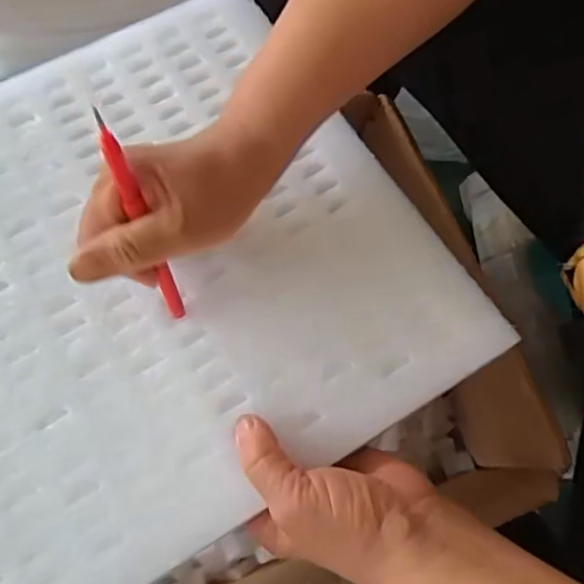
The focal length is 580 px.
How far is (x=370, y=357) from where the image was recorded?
0.332m

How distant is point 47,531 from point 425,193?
0.328m

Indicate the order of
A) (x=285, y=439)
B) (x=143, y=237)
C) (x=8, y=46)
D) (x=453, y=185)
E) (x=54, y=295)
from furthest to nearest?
(x=453, y=185), (x=8, y=46), (x=54, y=295), (x=285, y=439), (x=143, y=237)

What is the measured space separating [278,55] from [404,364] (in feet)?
0.585

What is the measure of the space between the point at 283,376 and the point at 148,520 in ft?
0.336

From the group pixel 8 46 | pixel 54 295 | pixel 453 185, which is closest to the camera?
pixel 54 295

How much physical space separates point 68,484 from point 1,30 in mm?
612

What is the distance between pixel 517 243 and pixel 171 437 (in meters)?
0.419

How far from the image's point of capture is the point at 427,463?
50.4 centimetres

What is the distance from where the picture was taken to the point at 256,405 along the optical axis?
1.064 feet

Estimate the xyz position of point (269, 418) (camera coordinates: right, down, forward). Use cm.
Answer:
(-1.3, 6.9, 32.1)

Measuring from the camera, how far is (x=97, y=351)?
0.339 metres

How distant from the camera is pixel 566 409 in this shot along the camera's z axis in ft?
1.813

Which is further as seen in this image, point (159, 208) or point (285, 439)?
point (285, 439)

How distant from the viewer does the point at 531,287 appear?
0.579 m

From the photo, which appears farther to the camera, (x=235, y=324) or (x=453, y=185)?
(x=453, y=185)

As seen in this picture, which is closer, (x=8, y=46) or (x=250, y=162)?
(x=250, y=162)

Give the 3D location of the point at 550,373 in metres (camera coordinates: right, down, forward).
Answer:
(0.247, 0.077, 0.560)

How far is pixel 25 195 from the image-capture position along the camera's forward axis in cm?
37.3

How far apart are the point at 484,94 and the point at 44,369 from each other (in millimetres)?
375

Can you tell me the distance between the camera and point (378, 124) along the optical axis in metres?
0.440

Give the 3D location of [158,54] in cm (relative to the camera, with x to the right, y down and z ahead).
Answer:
(-9.6, -17.1, 41.2)

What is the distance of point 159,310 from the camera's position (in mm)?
348
